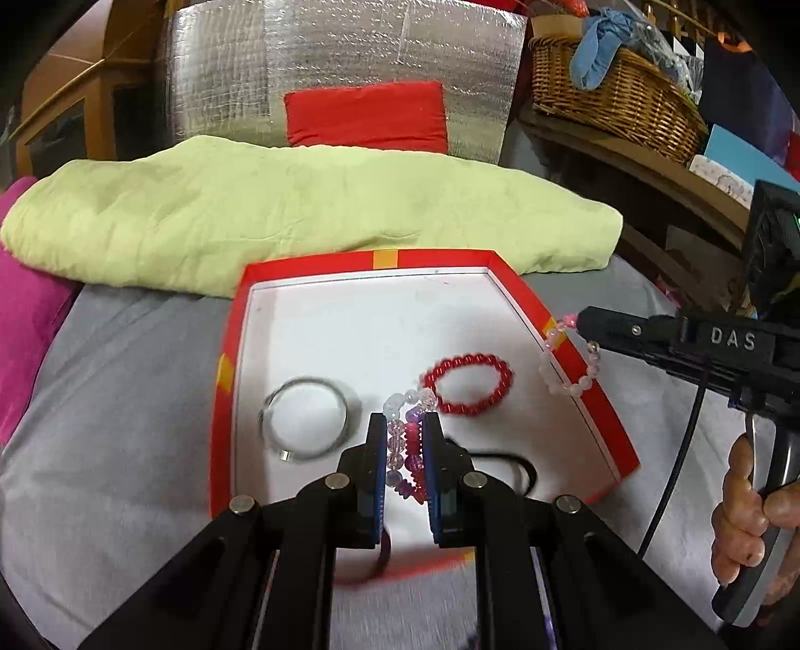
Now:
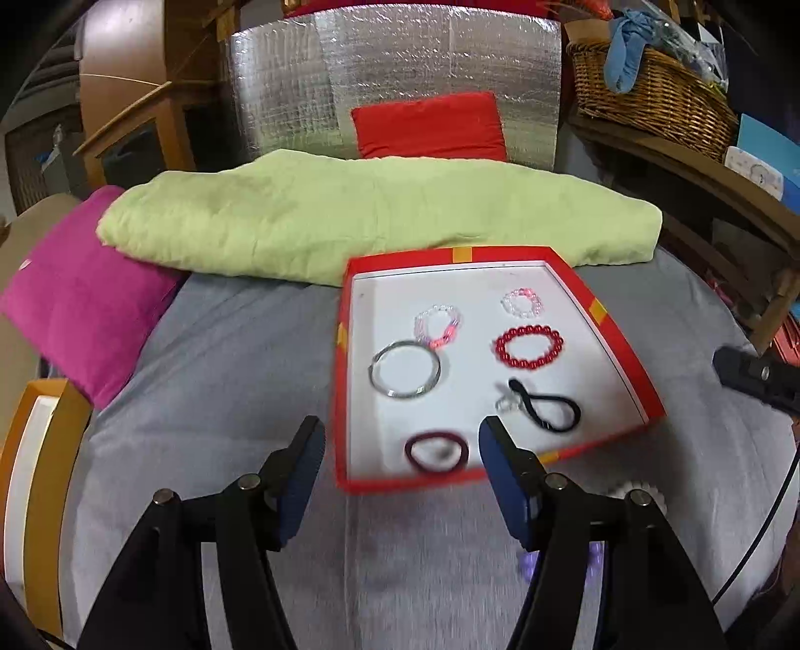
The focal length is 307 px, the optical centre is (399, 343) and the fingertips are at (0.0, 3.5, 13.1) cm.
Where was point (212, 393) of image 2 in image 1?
[94, 435]
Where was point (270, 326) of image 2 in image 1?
[155, 350]
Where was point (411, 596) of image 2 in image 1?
out of view
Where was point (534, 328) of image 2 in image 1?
[474, 357]
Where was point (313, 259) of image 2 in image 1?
[205, 264]
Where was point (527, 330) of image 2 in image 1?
[465, 360]
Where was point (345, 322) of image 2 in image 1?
[232, 348]
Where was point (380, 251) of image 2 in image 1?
[284, 254]
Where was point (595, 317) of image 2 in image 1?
[551, 341]
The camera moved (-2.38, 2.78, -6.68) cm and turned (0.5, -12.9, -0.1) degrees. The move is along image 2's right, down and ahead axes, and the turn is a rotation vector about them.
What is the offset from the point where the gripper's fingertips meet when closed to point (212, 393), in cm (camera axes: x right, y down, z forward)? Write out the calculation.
In image 1: (94, 435)
Lens distortion: too large to triangulate
Depth by eye ≈ 26.2 cm
Right of the camera ≈ -18.5 cm
Down from the camera ≈ 5.0 cm
Offset = (right, down, depth) − fingertips = (-18.5, 5.0, 26.2) − (0.0, 3.5, 13.1) = (-18.5, 1.5, 13.1) cm
Is that point where the fingertips would close? no
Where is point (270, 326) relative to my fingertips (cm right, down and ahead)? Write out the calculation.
In image 1: (155, 350)
Lens distortion: too large to triangulate
Depth by eye ≈ 32.7 cm
Right of the camera ≈ -14.6 cm
Down from the camera ≈ -1.9 cm
Offset = (right, down, depth) − fingertips = (-14.6, -1.9, 32.7) − (0.0, 3.5, 13.1) = (-14.6, -5.4, 19.6) cm
Is that point where the fingertips would close? no
